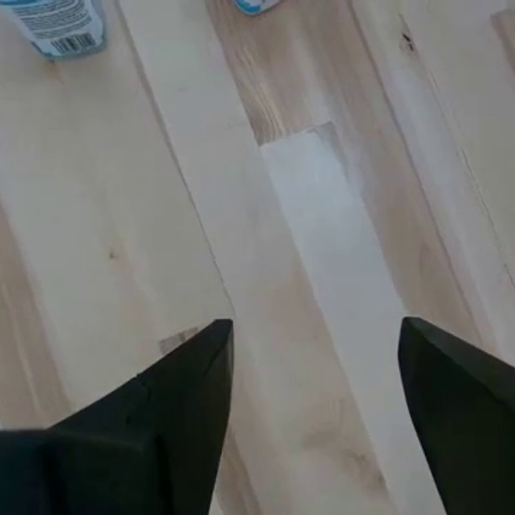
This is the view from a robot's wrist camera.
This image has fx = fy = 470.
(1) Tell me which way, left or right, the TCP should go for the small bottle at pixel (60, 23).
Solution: From what I can see, left.
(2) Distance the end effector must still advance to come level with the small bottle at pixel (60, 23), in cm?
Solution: Close to 14 centimetres.
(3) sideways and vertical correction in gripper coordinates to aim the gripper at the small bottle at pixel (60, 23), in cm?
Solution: It's 11 centimetres left and 8 centimetres up.
